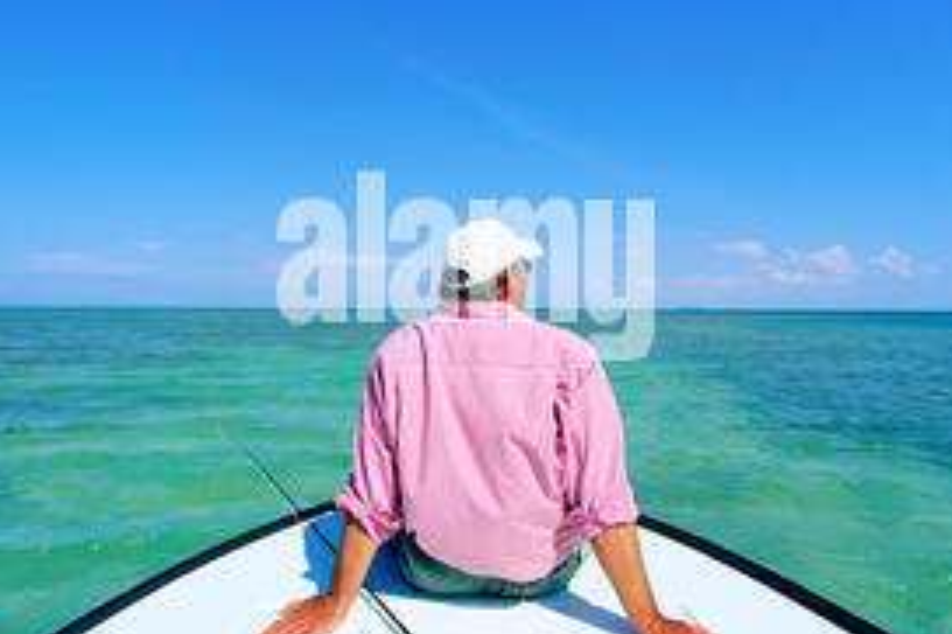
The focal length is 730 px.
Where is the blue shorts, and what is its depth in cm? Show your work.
Position in the image: (470, 579)
Edge pixels: (400, 569), (568, 583)
Size in pixels = sqrt((568 - 400)^2 + (583 - 569)^2) = 169 px
Physical size ≈ 42.8 cm
Depth = focal length * physical size / size in pixels = 730 * 42.8 / 169 = 184.9 cm
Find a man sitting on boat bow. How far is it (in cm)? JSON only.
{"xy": [491, 460], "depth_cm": 161.4}
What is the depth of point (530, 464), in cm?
161.0
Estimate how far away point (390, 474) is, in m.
1.66
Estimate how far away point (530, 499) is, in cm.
164.3
